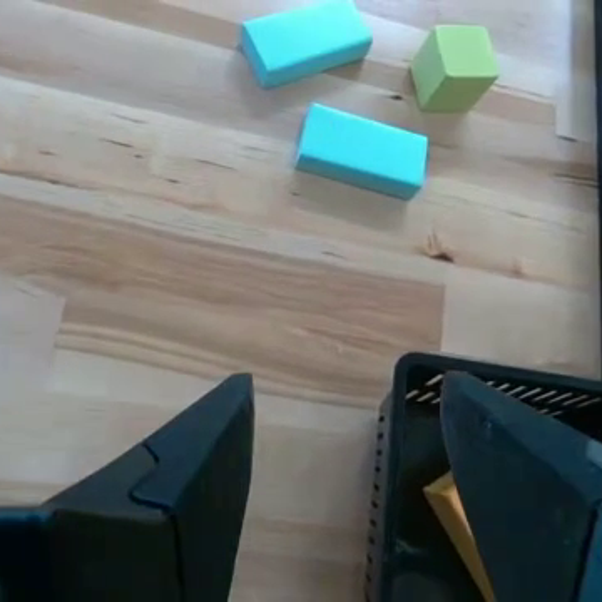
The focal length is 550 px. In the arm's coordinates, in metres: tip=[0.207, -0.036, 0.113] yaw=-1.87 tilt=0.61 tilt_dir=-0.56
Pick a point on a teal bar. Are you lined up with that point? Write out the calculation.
Teal bar: pixel (357, 151)
Where the gripper would land if lowered straight down: (273, 413)
Offset right in the picture ≈ 0.037 m
Offset up in the picture ≈ 0.122 m
Picture right, in the arm's axes = (cos(yaw), sin(yaw)) = (cos(-1.87), sin(-1.87)) = (-0.295, -0.956)
Picture up, in the arm's axes = (-sin(yaw), cos(yaw)) = (0.956, -0.295)
Move = offset right × picture right + offset up × picture up = 0.037 × (-0.295, -0.956) + 0.122 × (0.956, -0.295) = (0.106, -0.071) m
Target = tip + move = (0.207, -0.036) + (0.106, -0.071) = (0.313, -0.107) m
Length of the move = √(0.106² + (-0.071)²) = 0.128 m
Lined up (within 0.02 m)? 0.128 ≥ 0.02, so no
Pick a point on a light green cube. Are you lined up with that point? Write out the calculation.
Light green cube: pixel (454, 66)
Where the gripper would land if lowered straight down: (273, 413)
Offset right in the picture ≈ 0.083 m
Offset up in the picture ≈ 0.167 m
Picture right, in the arm's axes = (cos(yaw), sin(yaw)) = (cos(-1.87), sin(-1.87)) = (-0.295, -0.956)
Picture up, in the arm's axes = (-sin(yaw), cos(yaw)) = (0.956, -0.295)
Move = offset right × picture right + offset up × picture up = 0.083 × (-0.295, -0.956) + 0.167 × (0.956, -0.295) = (0.135, -0.129) m
Target = tip + move = (0.207, -0.036) + (0.135, -0.129) = (0.342, -0.165) m
Length of the move = √(0.135² + (-0.129)²) = 0.187 m
Lined up (within 0.02 m)? 0.187 ≥ 0.02, so no
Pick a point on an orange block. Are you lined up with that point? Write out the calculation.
Orange block: pixel (435, 492)
Where the gripper would land if lowered straight down: (273, 413)
Offset right in the picture ≈ 0.067 m
Offset up in the picture ≈ -0.033 m
Picture right, in the arm's axes = (cos(yaw), sin(yaw)) = (cos(-1.87), sin(-1.87)) = (-0.295, -0.956)
Picture up, in the arm's axes = (-sin(yaw), cos(yaw)) = (0.956, -0.295)
Move = offset right × picture right + offset up × picture up = 0.067 × (-0.295, -0.956) + (-0.033) × (0.956, -0.295) = (-0.051, -0.054) m
Target = tip + move = (0.207, -0.036) + (-0.051, -0.054) = (0.156, -0.090) m
Length of the move = √((-0.051)² + (-0.054)²) = 0.074 m
Lined up (within 0.02 m)? 0.074 ≥ 0.02, so no
